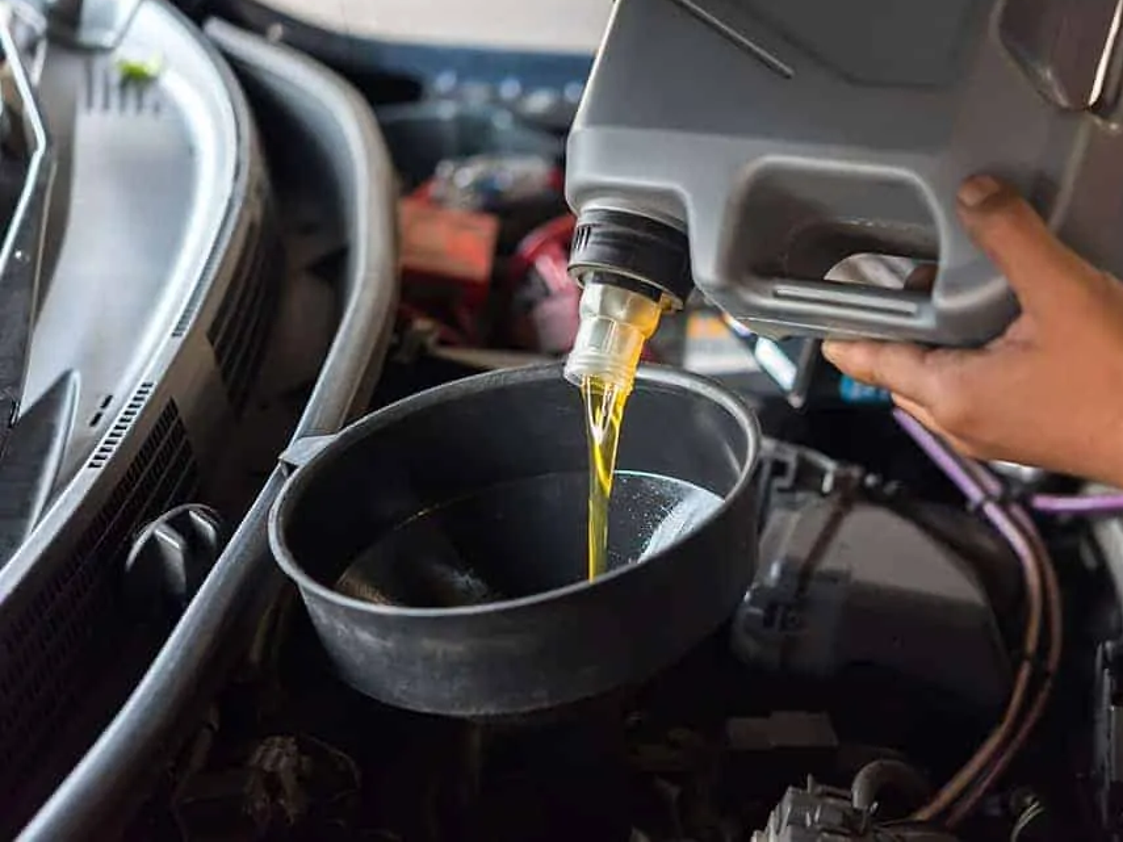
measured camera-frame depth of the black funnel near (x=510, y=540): 993 millimetres
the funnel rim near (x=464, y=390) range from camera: 955 millimetres
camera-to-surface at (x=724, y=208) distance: 871 millimetres
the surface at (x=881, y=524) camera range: 1164 millimetres
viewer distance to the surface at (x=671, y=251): 892 millimetres
